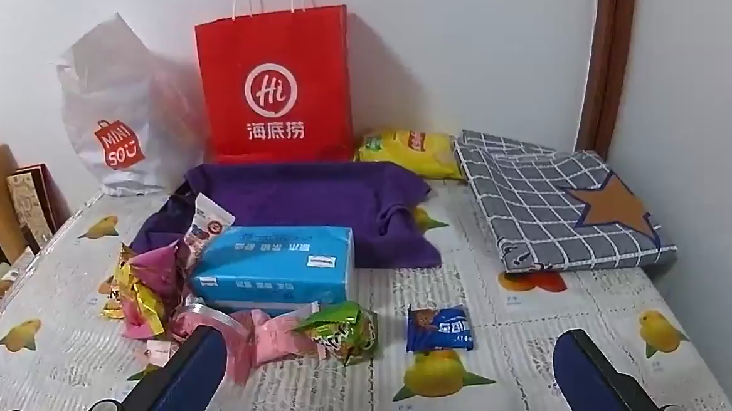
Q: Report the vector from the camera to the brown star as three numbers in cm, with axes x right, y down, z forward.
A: (33.3, -2.6, 51.7)
